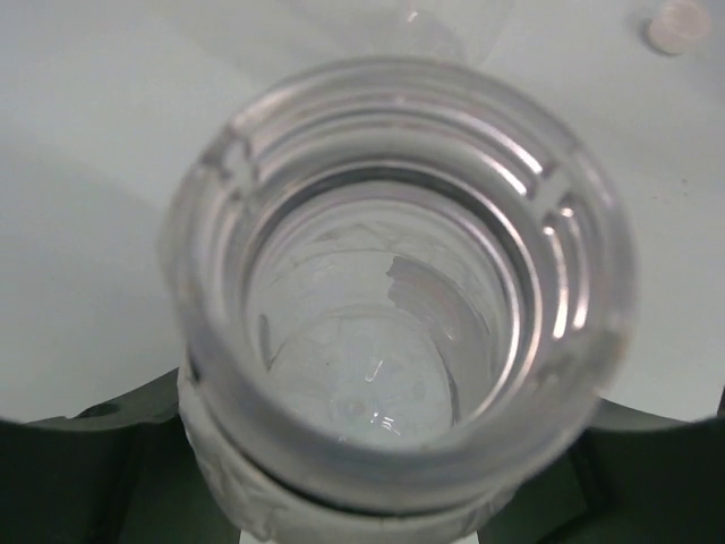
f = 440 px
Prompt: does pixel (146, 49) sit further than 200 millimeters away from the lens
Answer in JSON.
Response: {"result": true}

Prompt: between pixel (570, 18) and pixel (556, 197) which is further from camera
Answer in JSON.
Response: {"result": "pixel (570, 18)"}

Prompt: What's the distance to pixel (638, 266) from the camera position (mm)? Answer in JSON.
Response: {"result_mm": 244}

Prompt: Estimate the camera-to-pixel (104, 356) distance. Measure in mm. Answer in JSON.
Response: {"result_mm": 203}

